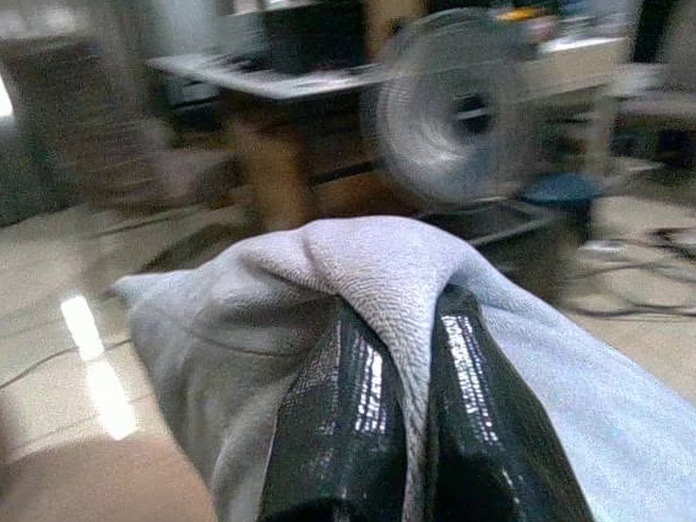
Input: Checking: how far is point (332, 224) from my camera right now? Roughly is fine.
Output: Roughly 12 centimetres.
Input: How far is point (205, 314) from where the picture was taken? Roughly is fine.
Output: Roughly 14 centimetres.
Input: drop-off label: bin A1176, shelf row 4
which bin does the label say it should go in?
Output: the label says bin A1176.
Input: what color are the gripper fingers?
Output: black
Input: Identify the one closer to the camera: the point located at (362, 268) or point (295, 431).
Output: Point (295, 431).
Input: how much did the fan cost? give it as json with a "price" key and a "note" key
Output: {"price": null, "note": "can't tell what the fan cost from a photo"}
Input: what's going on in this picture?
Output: a gripper is holding up a piece of cloth in a blurry room with a fan, desks and cables on the floor.
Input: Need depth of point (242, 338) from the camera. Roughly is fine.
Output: Roughly 13 centimetres.
